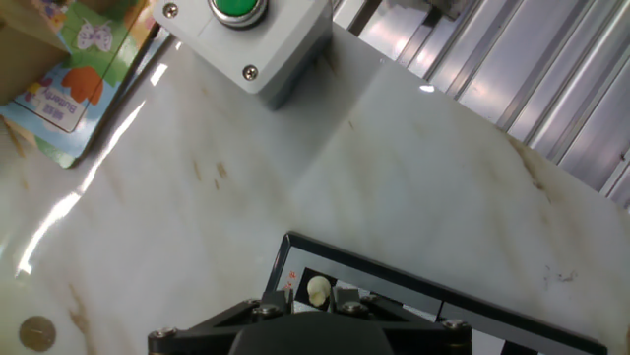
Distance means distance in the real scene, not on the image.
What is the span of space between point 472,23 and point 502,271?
0.551 ft

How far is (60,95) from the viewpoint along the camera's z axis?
0.296 meters

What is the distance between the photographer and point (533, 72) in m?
0.300

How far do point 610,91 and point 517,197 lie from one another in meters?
0.094

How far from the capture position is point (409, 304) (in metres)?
0.288

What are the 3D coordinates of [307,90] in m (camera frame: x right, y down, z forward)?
(-0.007, -0.057, 0.303)

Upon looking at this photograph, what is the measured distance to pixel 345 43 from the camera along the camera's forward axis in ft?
0.988

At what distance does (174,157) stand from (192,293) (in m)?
0.094

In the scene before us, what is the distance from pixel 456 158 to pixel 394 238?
68 mm

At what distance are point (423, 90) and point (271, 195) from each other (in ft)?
0.412

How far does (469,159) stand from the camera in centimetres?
30.0

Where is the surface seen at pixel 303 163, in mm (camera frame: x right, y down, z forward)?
(-10, -7, 303)

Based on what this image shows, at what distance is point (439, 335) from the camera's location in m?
0.118

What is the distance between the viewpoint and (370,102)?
0.301m

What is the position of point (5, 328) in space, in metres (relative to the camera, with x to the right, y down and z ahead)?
(-0.220, 0.109, 0.313)

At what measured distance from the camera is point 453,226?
0.986 feet

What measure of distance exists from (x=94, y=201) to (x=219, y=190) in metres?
0.087

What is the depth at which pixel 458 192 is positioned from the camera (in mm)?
300
